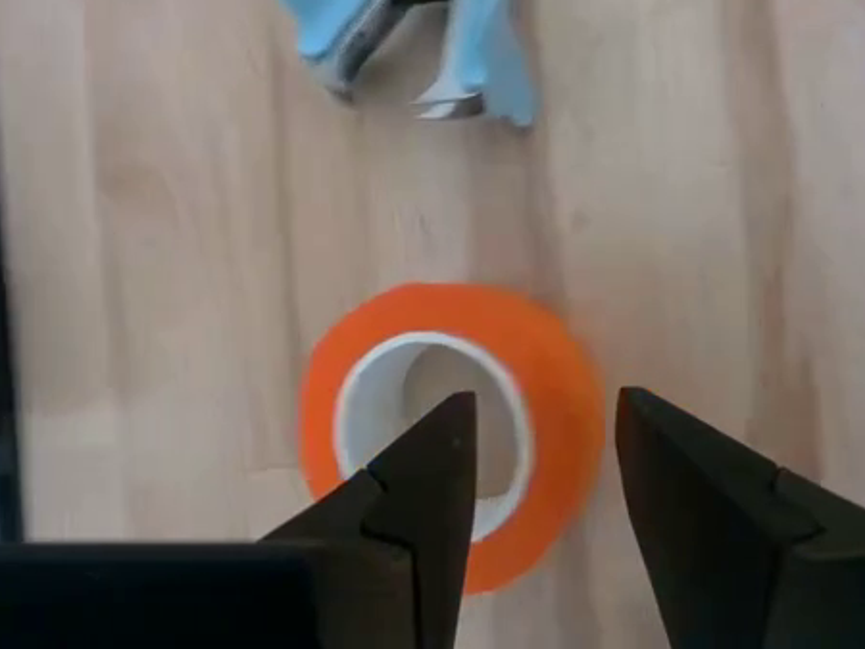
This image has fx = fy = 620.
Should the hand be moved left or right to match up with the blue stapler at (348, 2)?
That's left.
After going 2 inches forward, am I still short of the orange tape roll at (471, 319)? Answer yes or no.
No
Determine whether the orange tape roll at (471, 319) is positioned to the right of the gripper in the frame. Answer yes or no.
No
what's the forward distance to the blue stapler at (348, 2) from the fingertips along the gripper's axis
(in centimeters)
Approx. 4.5 centimeters.
